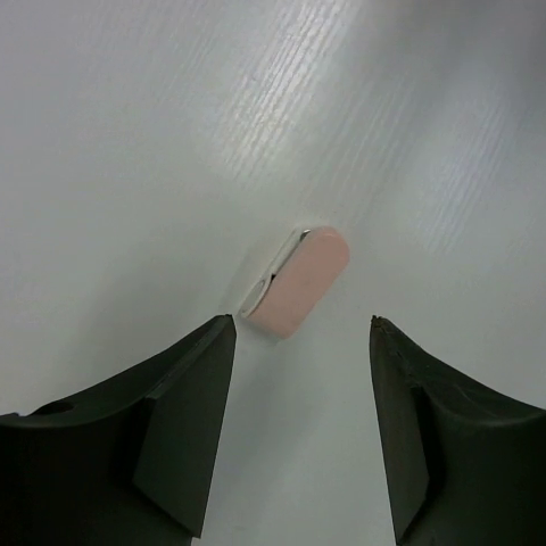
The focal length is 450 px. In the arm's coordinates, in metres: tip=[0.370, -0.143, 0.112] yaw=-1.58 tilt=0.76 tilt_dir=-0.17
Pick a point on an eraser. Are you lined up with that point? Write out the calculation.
Eraser: at (297, 280)
Where the gripper would land if lowered straight down: (279, 286)
Error right in the image ≈ 0.010 m
Error up in the image ≈ 0.003 m
Image right, in the arm's axes = (cos(yaw), sin(yaw)) = (cos(-1.58), sin(-1.58)) = (-0.009, -1.000)
Image up, in the arm's axes = (-sin(yaw), cos(yaw)) = (1.000, -0.009)
Move = error right · image right + error up · image up = 0.010 · (-0.009, -1.000) + 0.003 · (1.000, -0.009) = (0.003, -0.010) m
New position = tip + move = (0.370, -0.143) + (0.003, -0.010) = (0.373, -0.153) m
Length of the move = √(0.003² + (-0.010)²) = 0.010 m
Lined up (within 0.02 m)? 0.010 < 0.02, so yes
